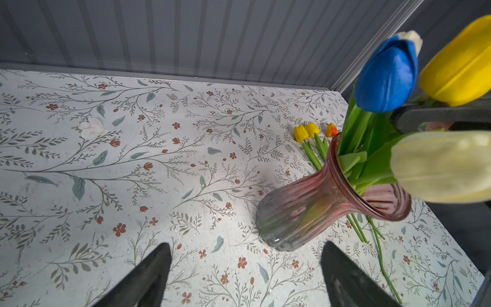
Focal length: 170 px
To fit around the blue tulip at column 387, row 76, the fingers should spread 3 centimetres.
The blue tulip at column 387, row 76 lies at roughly 11 centimetres from the camera.
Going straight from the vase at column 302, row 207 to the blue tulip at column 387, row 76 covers 17 centimetres.
